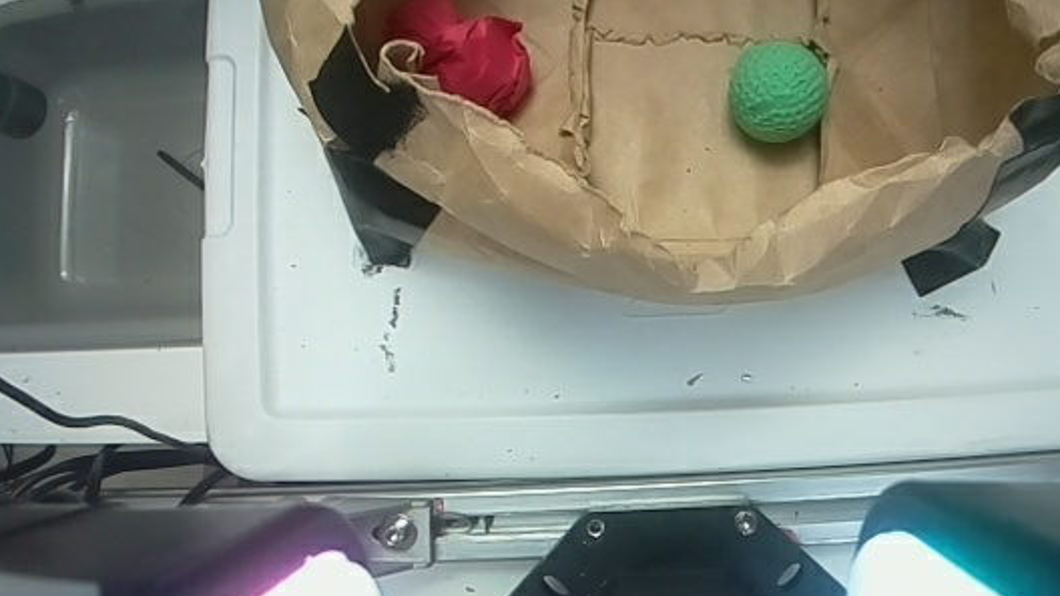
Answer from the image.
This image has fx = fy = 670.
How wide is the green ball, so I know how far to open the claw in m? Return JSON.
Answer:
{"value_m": 0.04}
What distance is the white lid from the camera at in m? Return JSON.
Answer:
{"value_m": 0.28}
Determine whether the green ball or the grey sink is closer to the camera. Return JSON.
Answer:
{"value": "green ball"}
